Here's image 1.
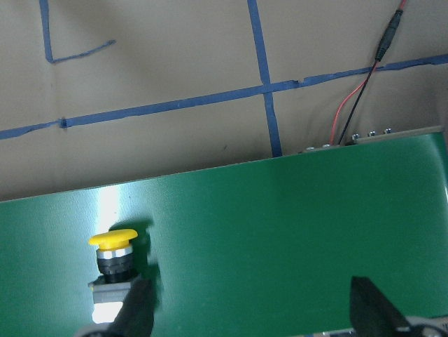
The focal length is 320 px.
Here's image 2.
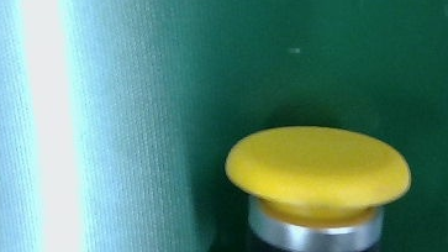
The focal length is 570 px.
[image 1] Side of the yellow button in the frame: left.
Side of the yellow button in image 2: right.
